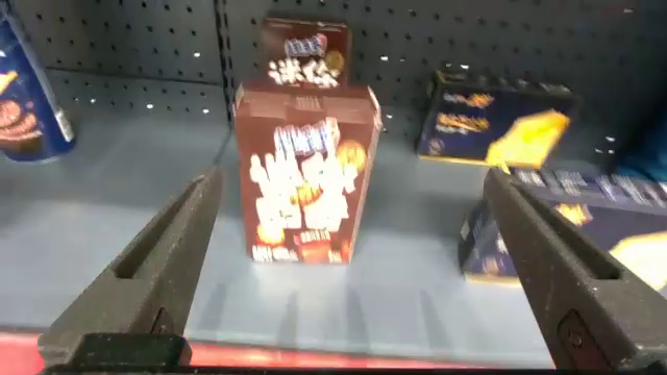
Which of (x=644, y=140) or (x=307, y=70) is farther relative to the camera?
(x=644, y=140)

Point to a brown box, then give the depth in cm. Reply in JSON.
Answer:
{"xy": [303, 171], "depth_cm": 23.9}

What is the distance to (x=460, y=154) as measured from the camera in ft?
1.47

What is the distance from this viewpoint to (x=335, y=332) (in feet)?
0.85

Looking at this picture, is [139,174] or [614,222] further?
[139,174]

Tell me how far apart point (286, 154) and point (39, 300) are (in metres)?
0.22

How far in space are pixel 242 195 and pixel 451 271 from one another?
201mm

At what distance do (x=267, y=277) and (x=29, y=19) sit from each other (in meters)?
0.39

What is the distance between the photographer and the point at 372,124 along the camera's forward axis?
0.22m

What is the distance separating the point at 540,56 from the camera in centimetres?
39.7

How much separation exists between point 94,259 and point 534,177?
36.3 cm

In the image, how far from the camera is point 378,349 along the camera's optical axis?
0.832 ft

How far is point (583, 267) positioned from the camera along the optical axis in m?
0.08

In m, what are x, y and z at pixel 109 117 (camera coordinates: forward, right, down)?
(0.446, -0.295, -0.092)

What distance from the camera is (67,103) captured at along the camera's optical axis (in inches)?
17.06

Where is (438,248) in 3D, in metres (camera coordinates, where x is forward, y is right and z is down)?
(0.334, 0.102, 0.060)

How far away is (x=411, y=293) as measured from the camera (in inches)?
11.52

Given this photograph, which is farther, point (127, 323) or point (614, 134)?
point (614, 134)
